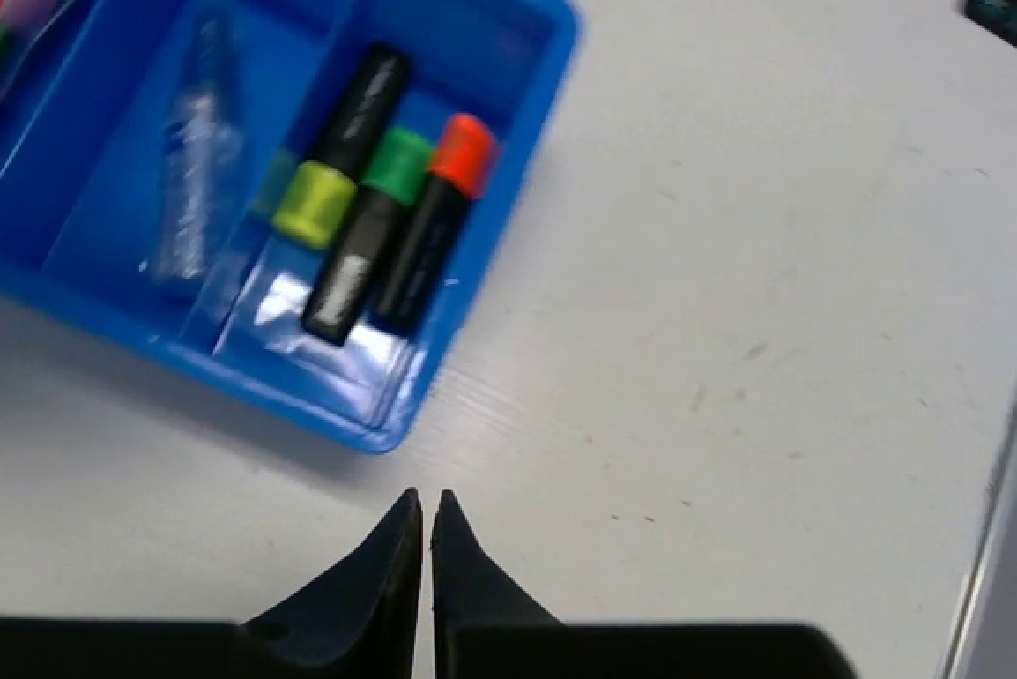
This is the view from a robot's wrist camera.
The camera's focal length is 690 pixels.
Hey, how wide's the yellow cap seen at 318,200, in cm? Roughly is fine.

3 cm

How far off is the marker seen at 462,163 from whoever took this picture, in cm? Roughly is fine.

32 cm

